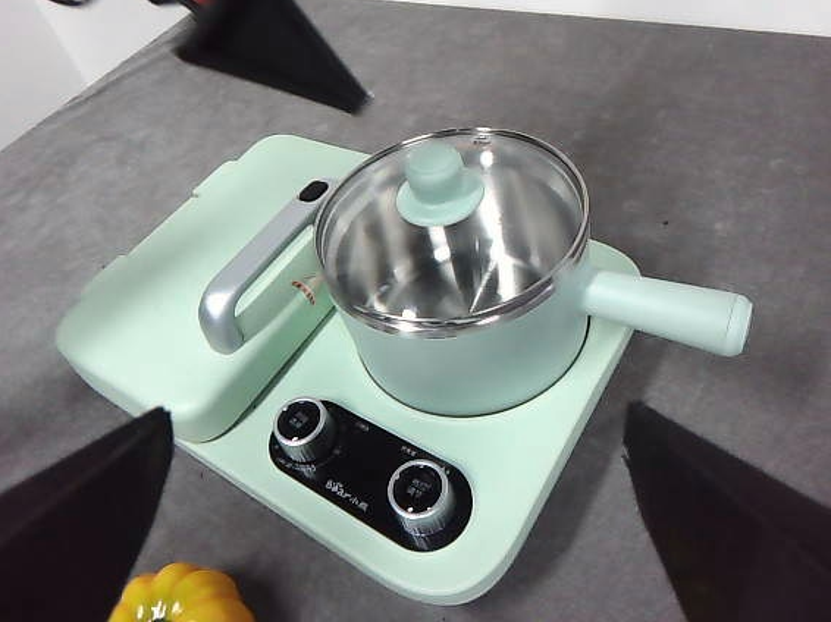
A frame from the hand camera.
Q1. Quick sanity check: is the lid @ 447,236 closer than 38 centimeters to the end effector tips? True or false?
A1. True

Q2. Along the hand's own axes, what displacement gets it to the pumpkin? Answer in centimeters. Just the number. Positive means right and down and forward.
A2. -12.0, 22.5, 17.0

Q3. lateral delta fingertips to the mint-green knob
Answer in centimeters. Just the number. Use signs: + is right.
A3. 2.2

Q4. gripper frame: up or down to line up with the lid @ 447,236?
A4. down

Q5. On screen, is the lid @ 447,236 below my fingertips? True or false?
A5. False

